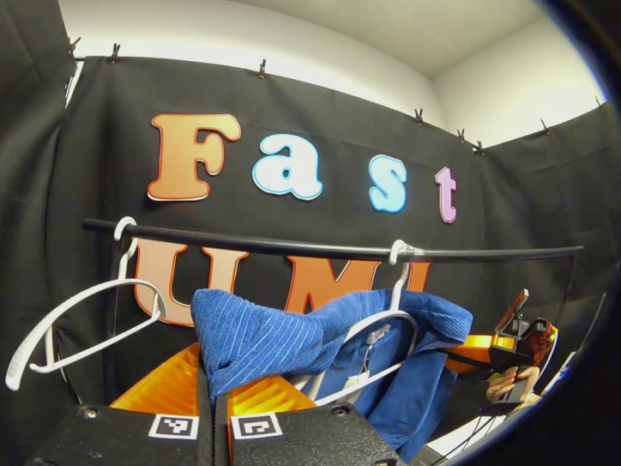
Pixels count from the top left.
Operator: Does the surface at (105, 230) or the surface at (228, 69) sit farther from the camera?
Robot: The surface at (228, 69).
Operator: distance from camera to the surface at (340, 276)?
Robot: 858 mm.
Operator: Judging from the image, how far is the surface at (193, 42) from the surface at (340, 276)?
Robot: 1110 mm.
